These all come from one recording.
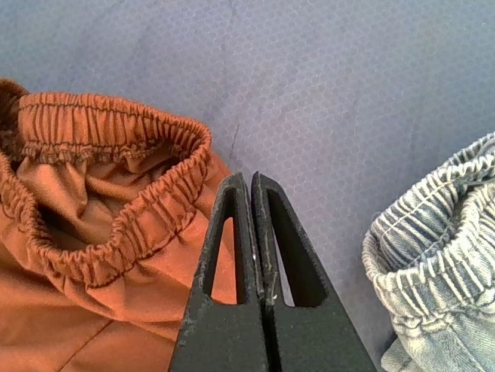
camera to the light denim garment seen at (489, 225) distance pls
0.242 m
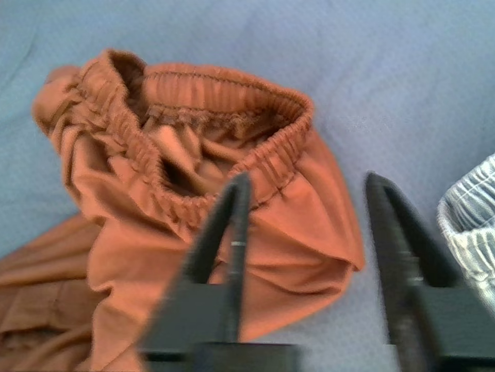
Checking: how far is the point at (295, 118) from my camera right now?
0.270 m
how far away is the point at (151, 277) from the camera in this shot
0.263 m
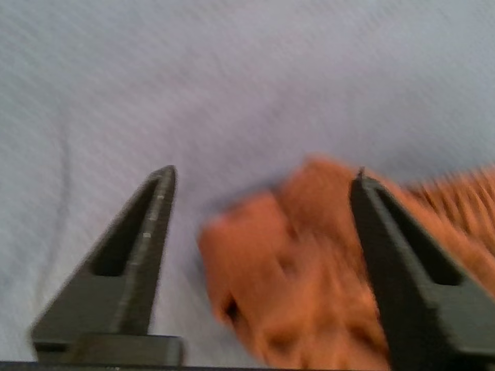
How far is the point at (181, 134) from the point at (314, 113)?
0.099 m
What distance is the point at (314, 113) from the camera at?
0.247 m
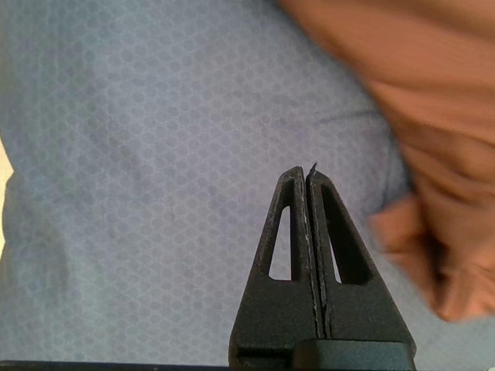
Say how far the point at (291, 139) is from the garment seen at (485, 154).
0.117 m
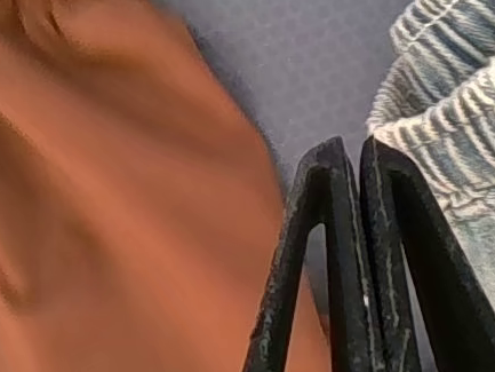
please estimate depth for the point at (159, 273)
0.329 m
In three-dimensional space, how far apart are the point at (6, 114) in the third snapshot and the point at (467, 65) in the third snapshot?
0.362 m
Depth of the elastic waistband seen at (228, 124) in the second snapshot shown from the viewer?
0.281 m
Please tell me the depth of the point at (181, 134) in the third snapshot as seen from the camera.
0.211 m
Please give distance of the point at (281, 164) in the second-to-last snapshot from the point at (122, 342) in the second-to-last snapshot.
0.151 m
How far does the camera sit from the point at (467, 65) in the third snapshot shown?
0.309 m
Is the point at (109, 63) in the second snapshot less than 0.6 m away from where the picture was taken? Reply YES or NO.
YES
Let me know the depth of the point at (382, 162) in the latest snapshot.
0.116 m
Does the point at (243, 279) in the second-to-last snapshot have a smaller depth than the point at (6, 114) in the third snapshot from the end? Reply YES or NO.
NO
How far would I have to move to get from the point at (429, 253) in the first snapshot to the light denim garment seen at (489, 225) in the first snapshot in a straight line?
0.037 m
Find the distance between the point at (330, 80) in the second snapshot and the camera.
0.326 m
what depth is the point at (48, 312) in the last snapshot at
0.337 m
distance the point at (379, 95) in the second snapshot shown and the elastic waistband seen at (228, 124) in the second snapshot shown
0.154 m
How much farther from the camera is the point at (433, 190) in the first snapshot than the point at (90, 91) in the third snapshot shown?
0.048 m
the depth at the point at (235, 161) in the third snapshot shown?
0.220 m
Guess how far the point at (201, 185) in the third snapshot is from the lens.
0.209 m
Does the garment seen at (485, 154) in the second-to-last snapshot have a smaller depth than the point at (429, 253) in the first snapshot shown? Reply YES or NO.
YES
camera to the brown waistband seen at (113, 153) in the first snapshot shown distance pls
0.243 m
